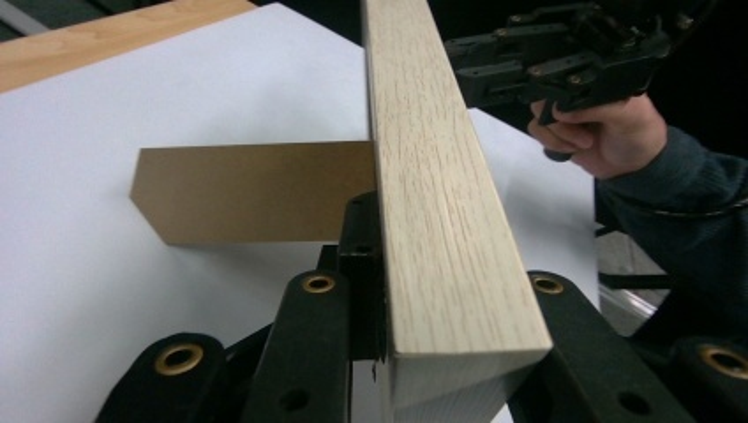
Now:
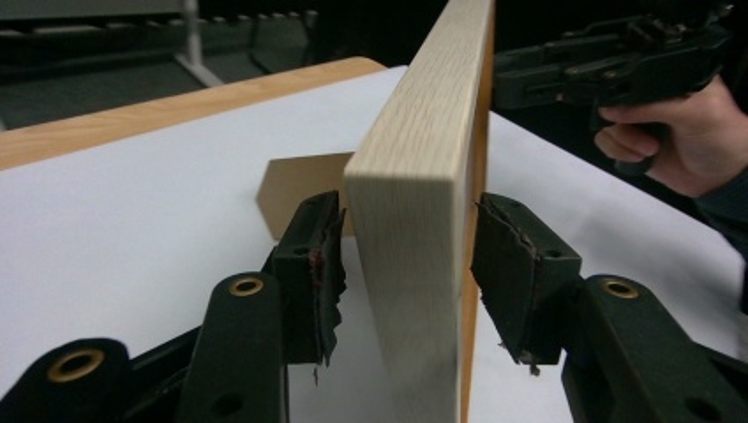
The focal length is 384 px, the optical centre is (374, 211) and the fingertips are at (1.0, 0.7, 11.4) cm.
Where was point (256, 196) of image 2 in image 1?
[130, 193]
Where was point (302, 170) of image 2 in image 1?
[187, 161]
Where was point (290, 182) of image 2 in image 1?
[175, 176]
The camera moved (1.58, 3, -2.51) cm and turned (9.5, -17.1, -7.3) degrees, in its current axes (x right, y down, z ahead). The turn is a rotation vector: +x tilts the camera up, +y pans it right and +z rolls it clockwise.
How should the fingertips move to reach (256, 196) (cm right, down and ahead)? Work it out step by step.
In image 1: (130, 193)
Lens distortion: small
Corrected for the turn = (130, 193) rotated by (-9.5, 17.1, 7.3) degrees = (268, 235)
Disparity in y = 235 - 196 = 39 px
Pixels from centre = 235 - 211 = 24 px
Depth = (focal length × move down - pixels from centre × move ahead) / disparity = (384 × 3 - 24 × (-2.51)) / 39 = (1152 - (-60.24)) / 39 = 1212.24 / 39 = 31.1 cm
Right of the camera = (x - centre x) × depth / focal length = (256 - 374) × 31.1 / 384 = -9.6 cm
Down from the camera = (y - centre y) × depth / focal length = (196 - 211) × 31.1 / 384 = -1.2 cm
Offset = (right, down, depth) - fingertips = (-9.6, -1.2, 31.1) - (1.0, 0.7, 11.4) = (-10.6, -1.9, 19.7) cm
Between the fingers? no
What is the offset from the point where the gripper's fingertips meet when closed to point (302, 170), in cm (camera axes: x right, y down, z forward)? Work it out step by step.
In image 1: (187, 161)
Lens distortion: small
Corrected for the turn = (187, 161) rotated by (-9.5, 17.1, 7.3) degrees = (318, 213)
Disparity in y = 213 - 170 = 43 px
Pixels from centre = 213 - 211 = 2 px
Depth = (focal length × move down - pixels from centre × move ahead) / disparity = (384 × 3 - 2 × (-2.51)) / 43 = (1152 - (-5.02)) / 43 = 1157.02 / 43 = 26.9 cm
Right of the camera = (x - centre x) × depth / focal length = (302 - 374) × 26.9 / 384 = -5.0 cm
Down from the camera = (y - centre y) × depth / focal length = (170 - 211) × 26.9 / 384 = -2.9 cm
Offset = (right, down, depth) - fingertips = (-5.0, -2.9, 26.9) - (1.0, 0.7, 11.4) = (-6.0, -3.6, 15.5) cm
Between the fingers? no
